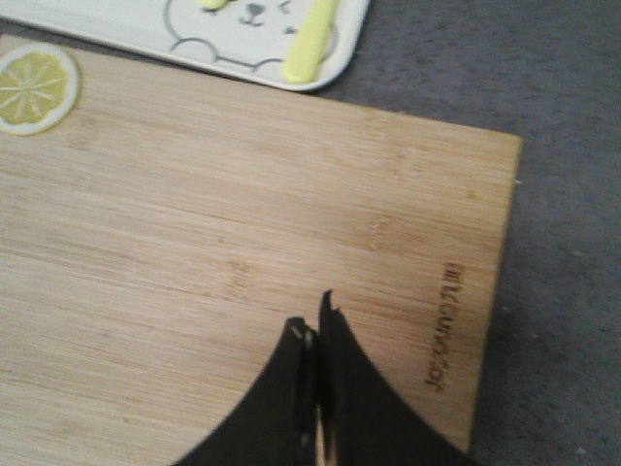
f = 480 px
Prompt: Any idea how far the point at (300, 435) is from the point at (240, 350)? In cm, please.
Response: 19.7cm.

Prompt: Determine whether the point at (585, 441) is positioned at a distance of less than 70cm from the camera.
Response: Yep.

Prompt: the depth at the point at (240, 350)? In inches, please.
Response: 10.2in.

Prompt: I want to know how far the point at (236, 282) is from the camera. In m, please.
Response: 0.267m.

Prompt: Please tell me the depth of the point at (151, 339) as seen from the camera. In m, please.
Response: 0.261m.

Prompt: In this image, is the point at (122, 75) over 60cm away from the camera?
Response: Nope.

